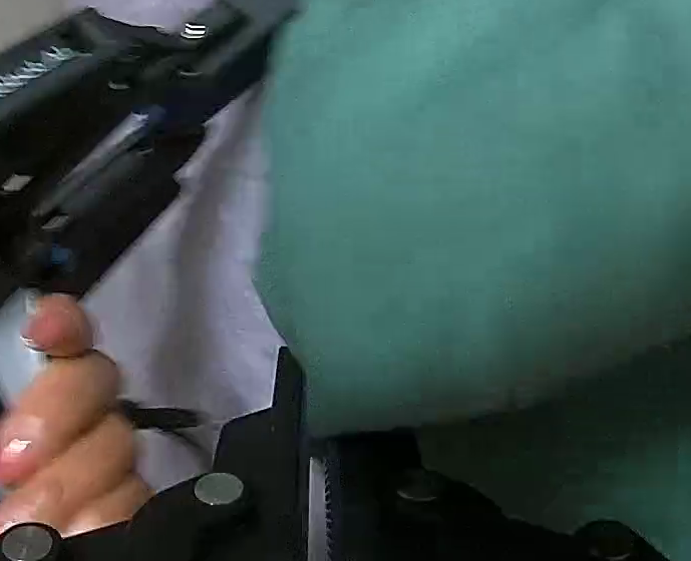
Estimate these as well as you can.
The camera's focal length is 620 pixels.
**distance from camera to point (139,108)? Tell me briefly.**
Point (139,108) has a depth from the camera of 11 centimeters.

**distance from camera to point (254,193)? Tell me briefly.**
Point (254,193) has a depth from the camera of 16 centimeters.

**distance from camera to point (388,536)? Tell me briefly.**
Point (388,536) has a depth from the camera of 9 centimeters.

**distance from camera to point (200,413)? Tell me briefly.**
Point (200,413) has a depth from the camera of 21 centimeters.

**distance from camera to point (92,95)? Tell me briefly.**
Point (92,95) has a depth from the camera of 10 centimeters.

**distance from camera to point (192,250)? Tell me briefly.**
Point (192,250) has a depth from the camera of 20 centimeters.

